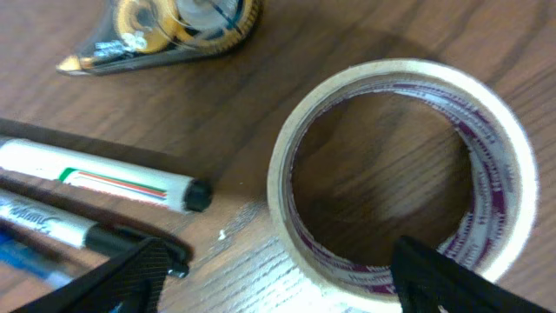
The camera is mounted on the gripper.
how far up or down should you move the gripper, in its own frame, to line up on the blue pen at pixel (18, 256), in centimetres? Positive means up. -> -3.3
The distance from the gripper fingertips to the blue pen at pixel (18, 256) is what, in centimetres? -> 13.6
